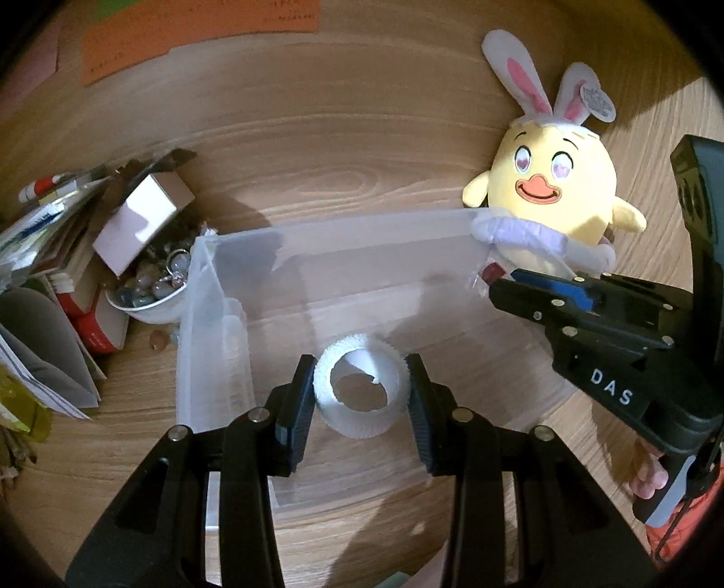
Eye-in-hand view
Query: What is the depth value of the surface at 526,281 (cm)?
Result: 15.1 centimeters.
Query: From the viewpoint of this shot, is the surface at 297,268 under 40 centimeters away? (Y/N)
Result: Y.
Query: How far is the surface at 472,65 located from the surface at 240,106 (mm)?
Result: 231 millimeters.
